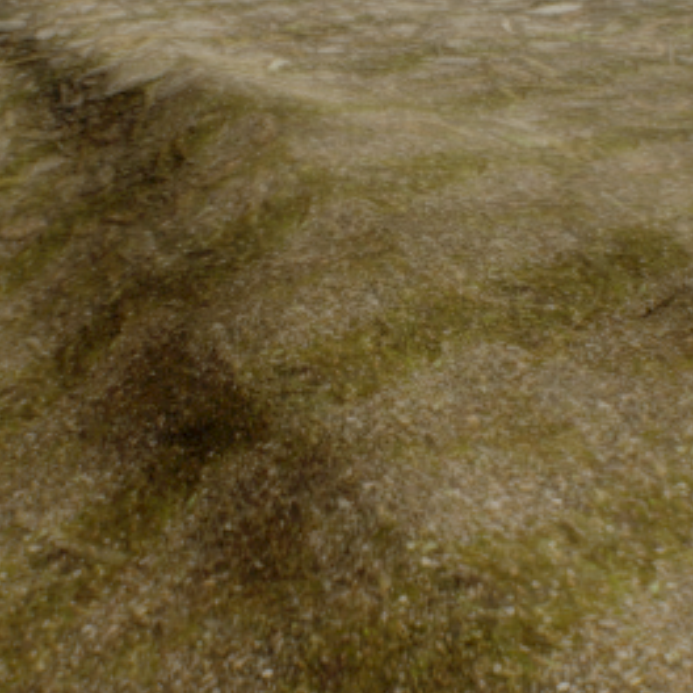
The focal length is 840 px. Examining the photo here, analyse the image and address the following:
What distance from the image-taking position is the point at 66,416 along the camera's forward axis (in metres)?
10.8

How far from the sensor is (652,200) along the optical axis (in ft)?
39.2

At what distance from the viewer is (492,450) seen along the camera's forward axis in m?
8.63

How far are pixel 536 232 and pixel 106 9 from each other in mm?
16704

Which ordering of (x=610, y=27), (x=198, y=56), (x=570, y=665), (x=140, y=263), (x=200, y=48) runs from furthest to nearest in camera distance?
(x=610, y=27) → (x=200, y=48) → (x=198, y=56) → (x=140, y=263) → (x=570, y=665)

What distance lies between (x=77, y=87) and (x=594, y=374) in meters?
13.7

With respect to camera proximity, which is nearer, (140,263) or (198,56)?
(140,263)

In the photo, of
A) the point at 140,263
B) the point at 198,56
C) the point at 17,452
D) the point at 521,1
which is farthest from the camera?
the point at 521,1

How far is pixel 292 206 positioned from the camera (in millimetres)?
12239

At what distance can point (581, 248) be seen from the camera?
439 inches

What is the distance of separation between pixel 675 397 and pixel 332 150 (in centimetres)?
674

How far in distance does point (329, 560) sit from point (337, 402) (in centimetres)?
188

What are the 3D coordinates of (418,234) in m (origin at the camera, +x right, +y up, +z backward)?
(1.00, 1.55, -11.31)

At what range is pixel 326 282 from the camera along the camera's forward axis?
10758mm

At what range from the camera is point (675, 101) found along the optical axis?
51.0 ft

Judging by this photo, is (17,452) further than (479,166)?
No

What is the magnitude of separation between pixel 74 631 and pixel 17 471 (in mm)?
2631

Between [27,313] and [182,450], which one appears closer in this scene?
[182,450]

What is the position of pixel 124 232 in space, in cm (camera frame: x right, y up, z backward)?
(-340, 183, -1321)

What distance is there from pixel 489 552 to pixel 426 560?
58 centimetres

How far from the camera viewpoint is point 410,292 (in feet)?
34.3

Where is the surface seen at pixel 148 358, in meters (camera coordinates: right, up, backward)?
(-2.41, -0.08, -10.72)

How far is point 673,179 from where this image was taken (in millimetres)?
12528
